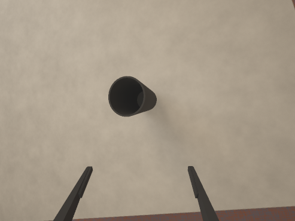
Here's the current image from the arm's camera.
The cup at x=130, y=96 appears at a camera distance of 37.1 cm.
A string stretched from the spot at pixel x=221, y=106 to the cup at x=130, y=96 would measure 18.8 cm.
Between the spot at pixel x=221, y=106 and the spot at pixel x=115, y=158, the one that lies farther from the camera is the spot at pixel x=115, y=158.
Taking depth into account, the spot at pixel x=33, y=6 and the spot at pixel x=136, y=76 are 40.6 cm apart.
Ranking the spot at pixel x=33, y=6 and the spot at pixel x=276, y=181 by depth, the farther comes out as the spot at pixel x=33, y=6.
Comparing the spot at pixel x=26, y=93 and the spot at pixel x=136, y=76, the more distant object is the spot at pixel x=26, y=93.
